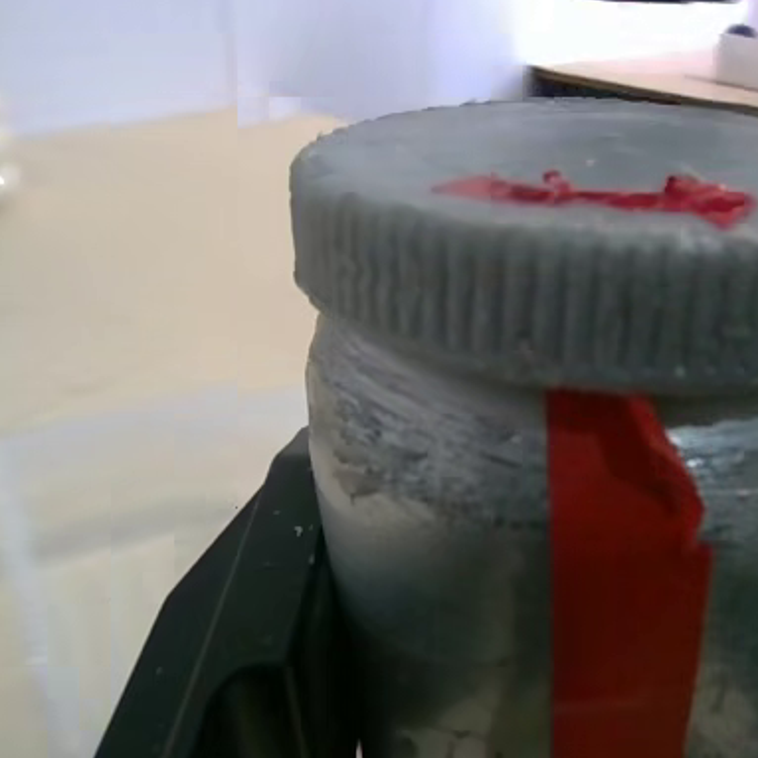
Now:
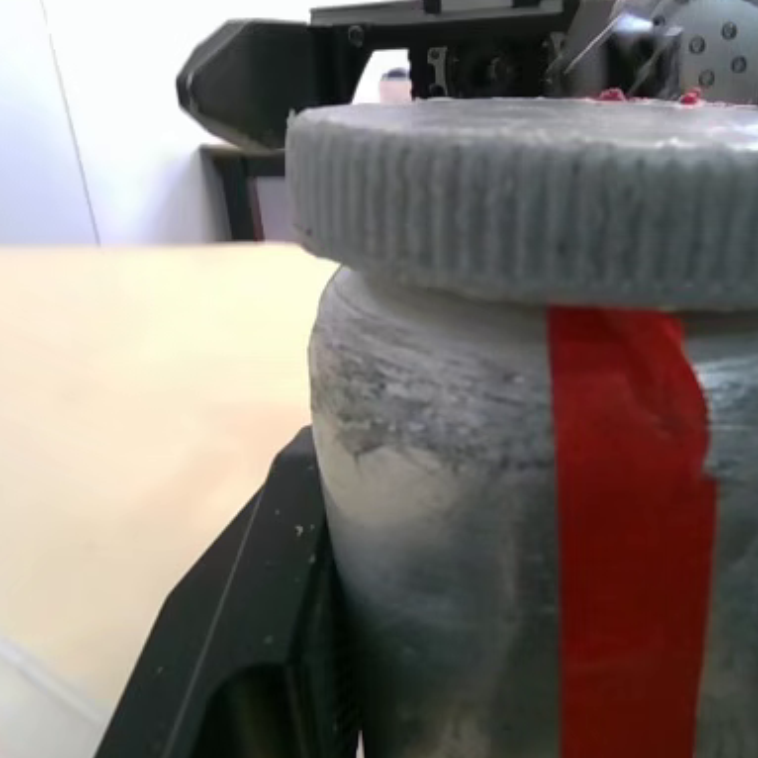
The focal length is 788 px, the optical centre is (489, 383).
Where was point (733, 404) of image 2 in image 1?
moved
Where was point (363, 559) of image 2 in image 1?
on the gripper
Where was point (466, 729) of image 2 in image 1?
on the gripper
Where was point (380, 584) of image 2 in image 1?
on the gripper
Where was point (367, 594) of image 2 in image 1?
on the gripper
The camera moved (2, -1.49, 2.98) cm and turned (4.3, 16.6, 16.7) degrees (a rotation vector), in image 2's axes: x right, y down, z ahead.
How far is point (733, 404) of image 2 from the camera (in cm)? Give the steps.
Match in image 1: it moved, so can't triangulate
Depth ≈ 5.7 cm
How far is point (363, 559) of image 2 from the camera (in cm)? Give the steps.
Match in image 1: it moves with the camera, so can't triangulate
Depth ≈ 6.3 cm
